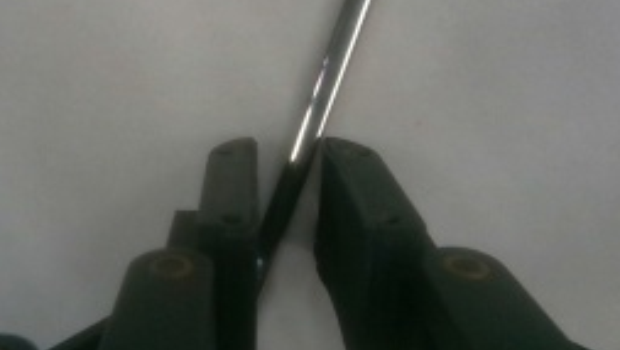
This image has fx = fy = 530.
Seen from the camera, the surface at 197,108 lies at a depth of 4.2 inches.
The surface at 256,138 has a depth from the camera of 4.3 inches.
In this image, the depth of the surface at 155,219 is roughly 4.3 inches.
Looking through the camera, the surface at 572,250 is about 4.8 inches away.
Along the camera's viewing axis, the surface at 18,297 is 4.2 inches out.
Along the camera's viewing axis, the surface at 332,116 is 4.3 inches out.
